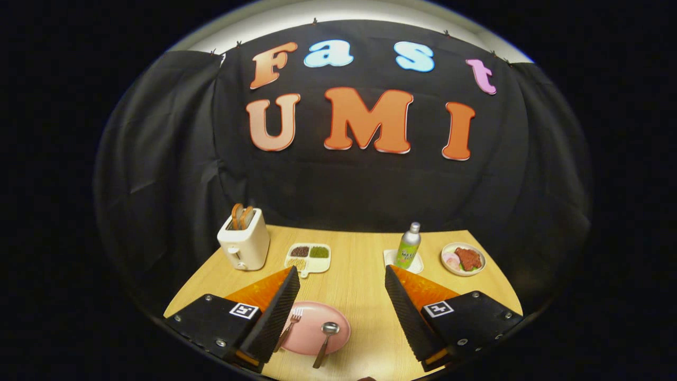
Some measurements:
i need the depth for the spot at (443, 234)
Answer: Approximately 69.9 cm
i need the depth for the spot at (212, 167)
Answer: Approximately 76.2 cm
i need the depth for the spot at (259, 81)
Answer: Approximately 57.0 cm
i need the depth for the spot at (200, 159)
Answer: Approximately 69.1 cm
i need the depth for the spot at (379, 305)
Answer: Approximately 38.4 cm
